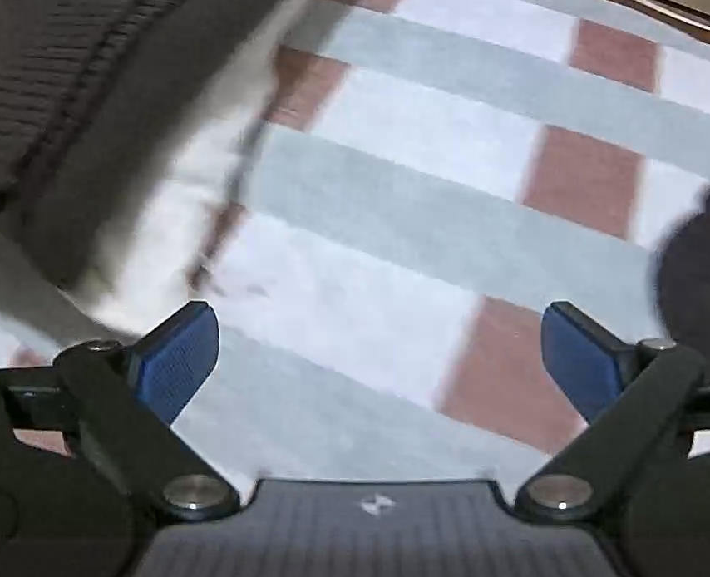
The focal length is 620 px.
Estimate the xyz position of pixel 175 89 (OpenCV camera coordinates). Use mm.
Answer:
(-86, -92, 278)

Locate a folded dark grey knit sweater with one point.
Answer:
(101, 43)

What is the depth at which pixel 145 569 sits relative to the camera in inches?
2.01

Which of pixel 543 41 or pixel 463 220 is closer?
pixel 463 220

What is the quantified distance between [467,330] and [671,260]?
0.127 meters

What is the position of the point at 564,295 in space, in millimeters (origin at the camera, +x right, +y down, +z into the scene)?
(108, 6, 313)

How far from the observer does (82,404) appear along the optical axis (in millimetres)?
79

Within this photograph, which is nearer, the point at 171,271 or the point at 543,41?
the point at 171,271

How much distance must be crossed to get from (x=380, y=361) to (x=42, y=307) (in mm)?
181

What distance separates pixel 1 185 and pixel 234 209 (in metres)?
0.144

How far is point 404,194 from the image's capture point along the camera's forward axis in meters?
0.346

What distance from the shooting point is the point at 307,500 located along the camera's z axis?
0.061m

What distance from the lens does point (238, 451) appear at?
0.904 ft

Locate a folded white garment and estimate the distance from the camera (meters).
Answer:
(199, 185), 0.303 meters

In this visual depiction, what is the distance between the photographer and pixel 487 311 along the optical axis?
1.016 ft

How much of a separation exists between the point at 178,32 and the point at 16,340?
18.3 centimetres

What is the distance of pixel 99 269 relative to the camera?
0.277 meters

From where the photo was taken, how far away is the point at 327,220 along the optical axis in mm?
337

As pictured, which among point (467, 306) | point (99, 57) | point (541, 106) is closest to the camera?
point (99, 57)

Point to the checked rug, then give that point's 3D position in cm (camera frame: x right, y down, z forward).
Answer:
[450, 170], at (5.5, -6.8, 35.4)
